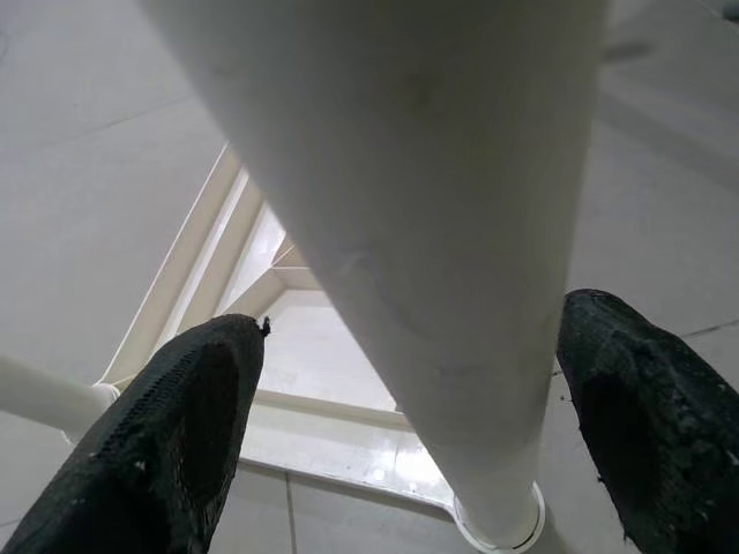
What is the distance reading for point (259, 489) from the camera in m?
0.363

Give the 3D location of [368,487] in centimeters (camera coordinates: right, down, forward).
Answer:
(-0.2, 14.4, 32.2)

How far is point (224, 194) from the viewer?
501mm

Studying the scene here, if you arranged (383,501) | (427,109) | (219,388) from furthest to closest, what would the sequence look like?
(383,501) → (219,388) → (427,109)

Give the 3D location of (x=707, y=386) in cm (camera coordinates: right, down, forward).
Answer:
(4.5, 1.5, 6.4)

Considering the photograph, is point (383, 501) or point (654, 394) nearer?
point (654, 394)

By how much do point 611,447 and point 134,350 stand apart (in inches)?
16.18

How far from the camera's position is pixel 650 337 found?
72mm

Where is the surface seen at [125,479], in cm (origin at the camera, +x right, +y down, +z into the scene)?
(-3.1, 2.5, 5.8)

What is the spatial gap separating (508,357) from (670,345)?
0.025 m

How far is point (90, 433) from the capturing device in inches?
2.51

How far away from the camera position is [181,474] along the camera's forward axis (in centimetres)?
6.6

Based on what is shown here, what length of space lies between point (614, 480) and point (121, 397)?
80mm

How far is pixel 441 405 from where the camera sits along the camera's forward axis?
8.7cm

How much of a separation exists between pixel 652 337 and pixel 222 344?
0.231 feet

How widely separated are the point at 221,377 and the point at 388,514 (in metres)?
0.299

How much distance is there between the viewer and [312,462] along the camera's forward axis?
33.8cm

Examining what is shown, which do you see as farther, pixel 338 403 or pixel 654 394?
pixel 338 403

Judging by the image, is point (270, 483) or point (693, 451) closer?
point (693, 451)

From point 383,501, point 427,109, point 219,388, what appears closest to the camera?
point 427,109

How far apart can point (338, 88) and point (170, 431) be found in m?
0.050

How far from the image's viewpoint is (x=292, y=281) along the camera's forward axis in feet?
1.392

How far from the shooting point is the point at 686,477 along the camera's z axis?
0.201 feet
